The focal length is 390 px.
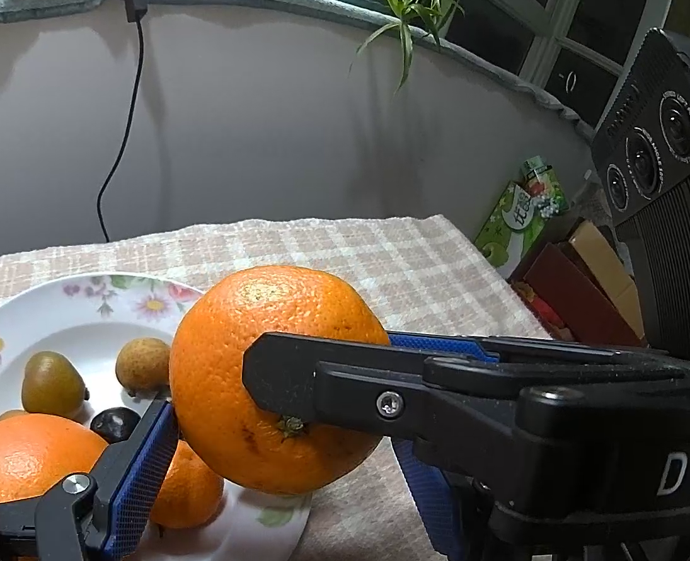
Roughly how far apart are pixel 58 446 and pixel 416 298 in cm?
27.2

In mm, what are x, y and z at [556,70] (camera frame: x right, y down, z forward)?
(1137, -1080, 1577)

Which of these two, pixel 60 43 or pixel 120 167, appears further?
pixel 120 167

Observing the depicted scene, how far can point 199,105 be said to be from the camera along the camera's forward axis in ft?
1.17

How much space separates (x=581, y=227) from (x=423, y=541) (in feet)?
2.27

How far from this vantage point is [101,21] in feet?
0.78

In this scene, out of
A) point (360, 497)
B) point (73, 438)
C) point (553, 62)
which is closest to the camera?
point (73, 438)

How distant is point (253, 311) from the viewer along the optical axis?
102 mm

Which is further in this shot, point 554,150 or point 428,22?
point 554,150

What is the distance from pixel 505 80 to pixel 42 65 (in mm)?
627

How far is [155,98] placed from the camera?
324 millimetres

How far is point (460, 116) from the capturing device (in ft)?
1.83

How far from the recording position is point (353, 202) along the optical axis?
579 mm

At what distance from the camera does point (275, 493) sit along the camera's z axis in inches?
3.97

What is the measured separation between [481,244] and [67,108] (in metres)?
0.79

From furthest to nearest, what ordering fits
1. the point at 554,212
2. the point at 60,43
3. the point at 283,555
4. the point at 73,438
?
1. the point at 554,212
2. the point at 60,43
3. the point at 283,555
4. the point at 73,438

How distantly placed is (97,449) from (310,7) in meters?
0.42

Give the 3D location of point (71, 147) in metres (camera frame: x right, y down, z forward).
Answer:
(-0.268, -0.141, 0.303)

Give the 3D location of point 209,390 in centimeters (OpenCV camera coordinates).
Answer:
(-3.6, 2.9, 9.6)

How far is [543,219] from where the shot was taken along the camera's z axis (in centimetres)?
68.9

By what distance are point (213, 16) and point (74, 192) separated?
23.6cm

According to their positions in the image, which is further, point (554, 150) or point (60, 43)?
point (554, 150)

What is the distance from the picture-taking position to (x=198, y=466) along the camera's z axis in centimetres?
12.6
